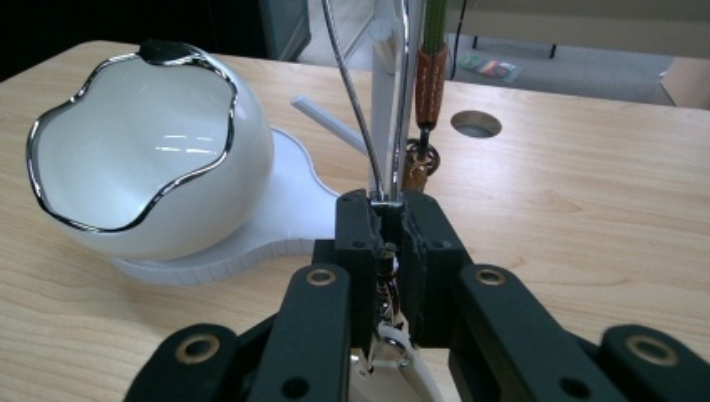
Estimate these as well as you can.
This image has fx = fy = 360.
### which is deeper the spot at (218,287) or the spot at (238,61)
The spot at (238,61)

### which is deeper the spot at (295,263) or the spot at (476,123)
The spot at (476,123)

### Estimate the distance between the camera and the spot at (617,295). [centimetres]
22.5 cm

